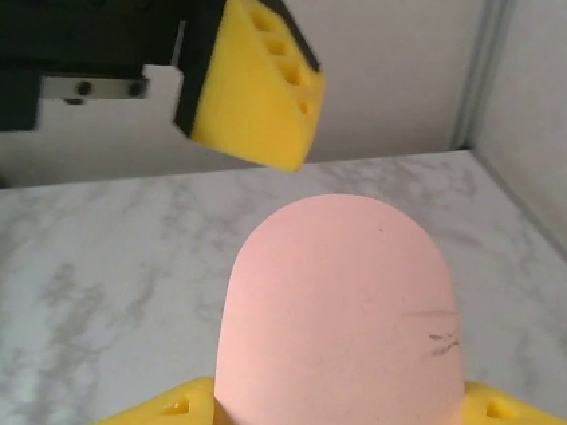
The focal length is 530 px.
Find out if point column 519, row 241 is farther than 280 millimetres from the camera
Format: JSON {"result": true}
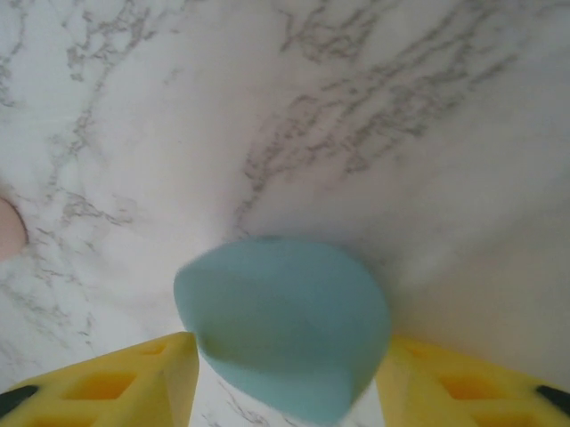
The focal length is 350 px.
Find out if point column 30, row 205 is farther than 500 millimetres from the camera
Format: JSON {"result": false}
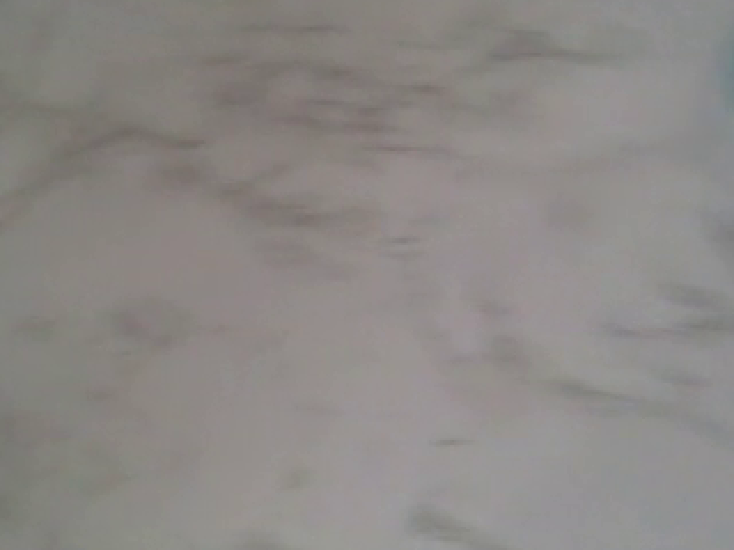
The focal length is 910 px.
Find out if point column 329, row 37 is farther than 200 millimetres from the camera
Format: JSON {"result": true}
